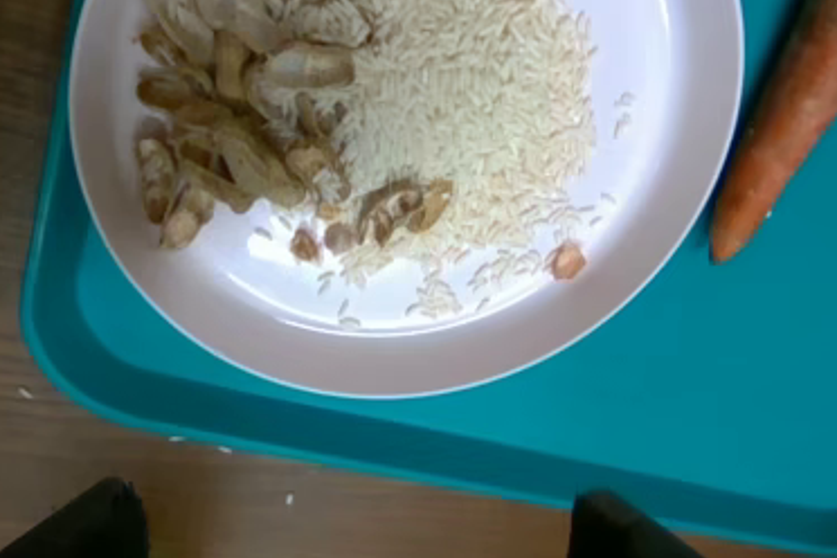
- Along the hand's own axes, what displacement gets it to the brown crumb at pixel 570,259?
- right: 7.2 centimeters / down: 3.7 centimeters / forward: 15.2 centimeters
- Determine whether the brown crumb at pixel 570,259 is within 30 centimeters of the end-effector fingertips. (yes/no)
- yes
